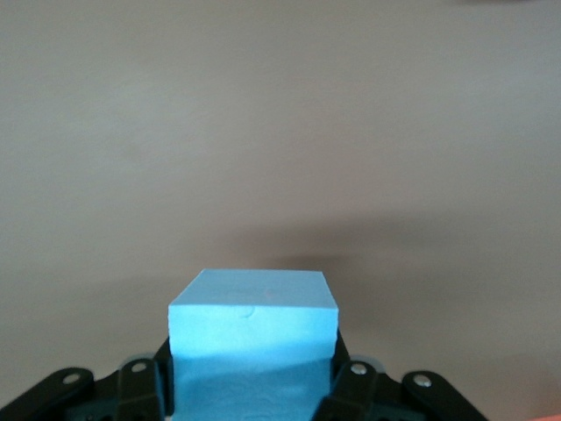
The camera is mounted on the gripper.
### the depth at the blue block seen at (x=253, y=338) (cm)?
11.9 cm

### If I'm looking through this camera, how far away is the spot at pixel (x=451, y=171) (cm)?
29.4 cm

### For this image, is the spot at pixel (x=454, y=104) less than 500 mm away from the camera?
Yes

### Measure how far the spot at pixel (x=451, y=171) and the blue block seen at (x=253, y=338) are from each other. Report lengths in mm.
248 mm

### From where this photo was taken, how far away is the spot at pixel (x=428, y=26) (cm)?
28.0 cm

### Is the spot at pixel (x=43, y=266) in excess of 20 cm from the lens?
Yes

